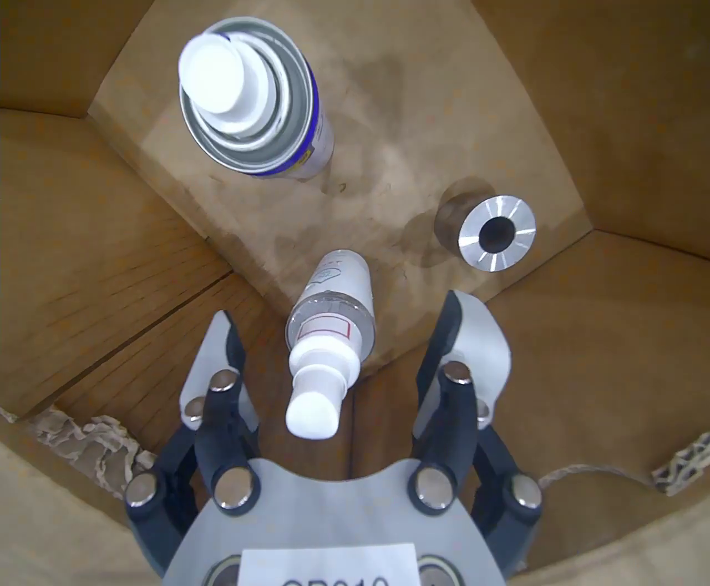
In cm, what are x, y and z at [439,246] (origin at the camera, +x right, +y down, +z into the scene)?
(6.7, -3.2, 19.4)

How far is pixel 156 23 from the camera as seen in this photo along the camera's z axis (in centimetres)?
15.1

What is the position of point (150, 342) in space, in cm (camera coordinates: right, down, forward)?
(-10.1, 2.7, 13.5)

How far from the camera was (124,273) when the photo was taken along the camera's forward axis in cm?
14.3

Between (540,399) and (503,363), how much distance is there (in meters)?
0.073

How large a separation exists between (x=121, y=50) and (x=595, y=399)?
32.8 centimetres

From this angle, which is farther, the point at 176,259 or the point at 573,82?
the point at 176,259

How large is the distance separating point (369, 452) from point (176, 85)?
27.4 cm

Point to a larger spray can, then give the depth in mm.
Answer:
(262, 119), 85 mm

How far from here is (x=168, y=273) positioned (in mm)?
166

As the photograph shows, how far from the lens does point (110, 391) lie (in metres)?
0.111

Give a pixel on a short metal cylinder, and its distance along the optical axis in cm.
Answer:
(490, 231), 15.1 cm

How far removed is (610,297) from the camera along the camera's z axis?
13.6 centimetres

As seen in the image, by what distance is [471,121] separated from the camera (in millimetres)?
162

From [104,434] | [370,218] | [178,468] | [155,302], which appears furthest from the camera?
[370,218]

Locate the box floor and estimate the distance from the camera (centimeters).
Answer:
(387, 138), 17.0 centimeters

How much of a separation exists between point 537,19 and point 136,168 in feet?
0.848

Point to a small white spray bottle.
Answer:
[331, 310]

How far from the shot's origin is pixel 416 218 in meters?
0.188

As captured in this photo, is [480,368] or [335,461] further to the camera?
[335,461]

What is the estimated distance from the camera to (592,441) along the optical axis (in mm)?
100
